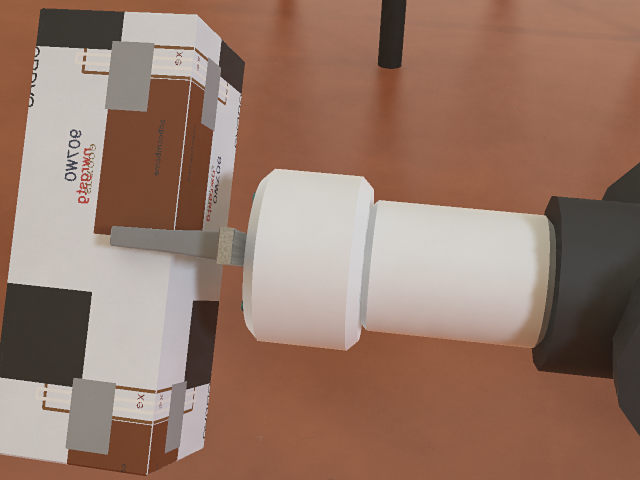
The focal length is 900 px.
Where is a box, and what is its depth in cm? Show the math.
Position in the image: (92, 301)
Edge pixels: (94, 467), (143, 12)
Size in the image = √((143 − 94)² + (467 − 12)²) = 458 px
Actual size ≈ 18.0 cm
Depth = focal length × actual size / size in the image = 900 × 18.0 / 458 = 35.4 cm
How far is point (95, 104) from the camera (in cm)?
35.9
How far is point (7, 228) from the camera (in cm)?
69.4
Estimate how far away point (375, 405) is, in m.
0.53
